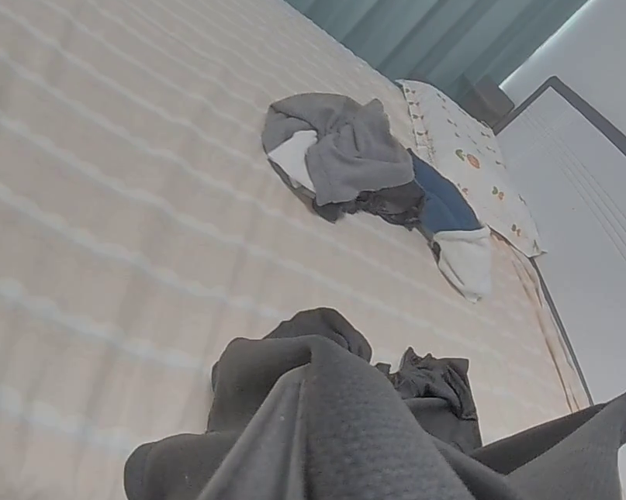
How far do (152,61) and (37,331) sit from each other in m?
0.43

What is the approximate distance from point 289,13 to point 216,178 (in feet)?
3.10

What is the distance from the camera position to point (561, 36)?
1409 millimetres

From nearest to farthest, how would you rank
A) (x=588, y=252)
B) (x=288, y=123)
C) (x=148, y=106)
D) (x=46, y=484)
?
(x=46, y=484), (x=148, y=106), (x=288, y=123), (x=588, y=252)

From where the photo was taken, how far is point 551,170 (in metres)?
1.14

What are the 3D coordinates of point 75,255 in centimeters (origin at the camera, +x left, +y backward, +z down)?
(20.3, -32.0, 1.1)

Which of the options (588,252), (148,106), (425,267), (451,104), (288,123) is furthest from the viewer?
(451,104)

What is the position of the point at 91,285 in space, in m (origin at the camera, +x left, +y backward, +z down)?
(0.184, -0.317, 0.035)

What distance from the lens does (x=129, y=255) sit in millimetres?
356

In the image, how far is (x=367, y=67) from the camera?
1332 mm

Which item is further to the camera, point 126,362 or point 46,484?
point 126,362

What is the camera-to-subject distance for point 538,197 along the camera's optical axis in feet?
3.77

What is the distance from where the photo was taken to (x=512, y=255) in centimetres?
103.6

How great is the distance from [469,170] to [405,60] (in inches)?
35.99

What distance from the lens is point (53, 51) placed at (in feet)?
1.35

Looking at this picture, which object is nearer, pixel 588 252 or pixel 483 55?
pixel 588 252

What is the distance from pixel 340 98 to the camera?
651mm

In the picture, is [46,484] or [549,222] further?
[549,222]

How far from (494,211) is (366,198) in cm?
53.0

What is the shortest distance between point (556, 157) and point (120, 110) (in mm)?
1250

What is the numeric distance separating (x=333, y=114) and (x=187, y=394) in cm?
47.3

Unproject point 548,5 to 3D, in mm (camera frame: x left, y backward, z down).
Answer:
(-1046, -1386, -1034)

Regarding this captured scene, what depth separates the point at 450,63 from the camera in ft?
5.35
